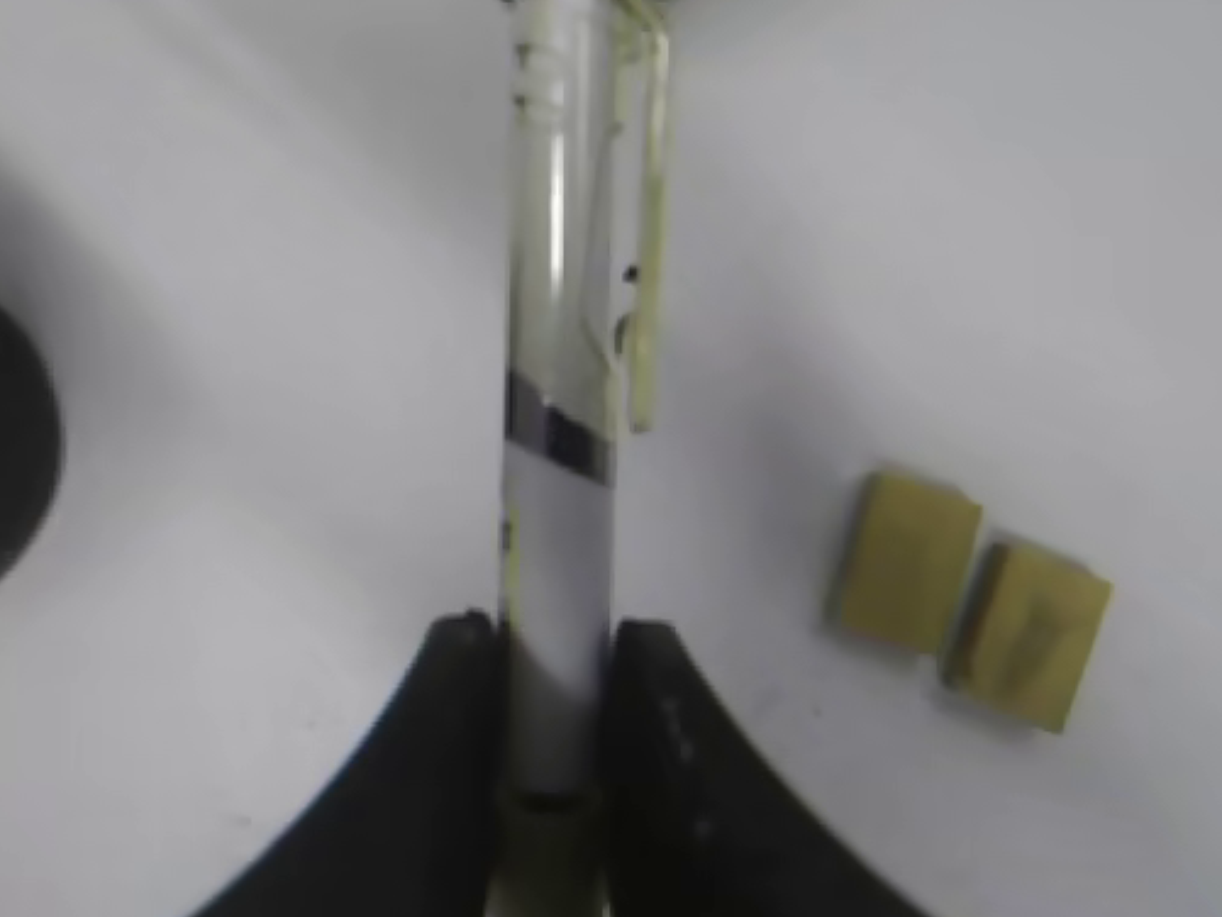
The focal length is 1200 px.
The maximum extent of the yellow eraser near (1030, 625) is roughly 3.2 cm.
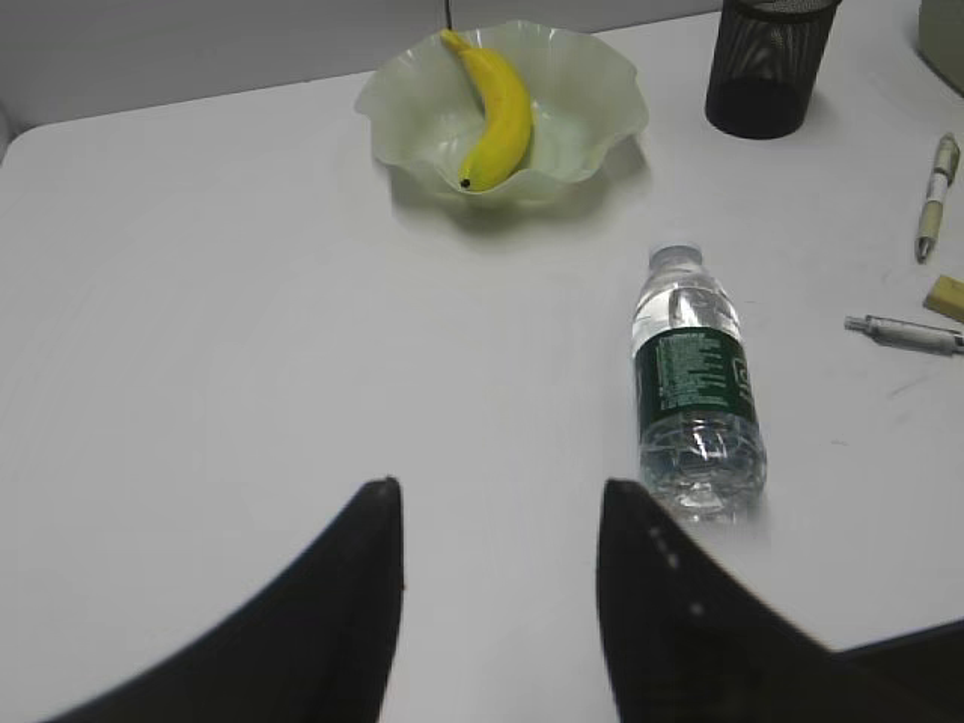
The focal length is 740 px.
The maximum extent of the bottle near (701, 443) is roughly 15.9 cm.
